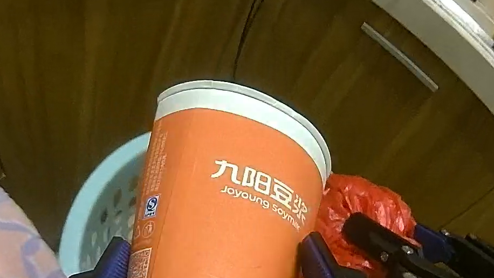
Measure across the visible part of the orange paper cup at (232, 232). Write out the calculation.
Real size ≈ 6.0 cm
Edges: (136, 212), (296, 246)
Size in pixels = √((296 - 136)² + (246 - 212)²) = 164 px
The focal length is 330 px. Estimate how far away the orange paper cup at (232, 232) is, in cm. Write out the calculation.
Distance from the camera = focal length · real size / size in pixels = 330 · 6.0 / 164 = 12.1 cm
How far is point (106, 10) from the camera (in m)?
0.357
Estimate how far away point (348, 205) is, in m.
0.187
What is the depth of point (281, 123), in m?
0.135
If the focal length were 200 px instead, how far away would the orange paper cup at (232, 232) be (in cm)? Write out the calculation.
Distance from the camera = focal length · real size / size in pixels = 200 · 6.0 / 164 = 7.3 cm
